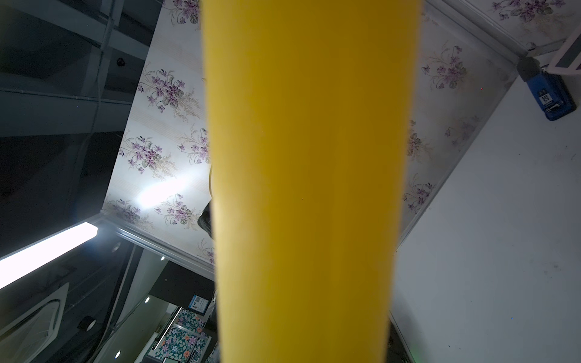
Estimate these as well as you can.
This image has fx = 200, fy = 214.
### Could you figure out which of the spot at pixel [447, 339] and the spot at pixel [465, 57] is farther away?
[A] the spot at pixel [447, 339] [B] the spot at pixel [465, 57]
B

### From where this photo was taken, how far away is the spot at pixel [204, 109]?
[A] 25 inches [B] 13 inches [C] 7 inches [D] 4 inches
A

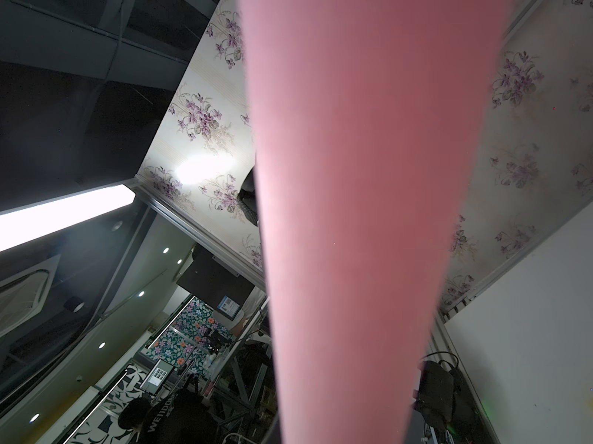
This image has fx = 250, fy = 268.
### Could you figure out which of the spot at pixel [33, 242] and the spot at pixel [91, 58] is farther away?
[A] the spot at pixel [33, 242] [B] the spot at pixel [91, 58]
B

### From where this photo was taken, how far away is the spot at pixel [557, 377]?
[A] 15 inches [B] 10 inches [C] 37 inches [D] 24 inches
A

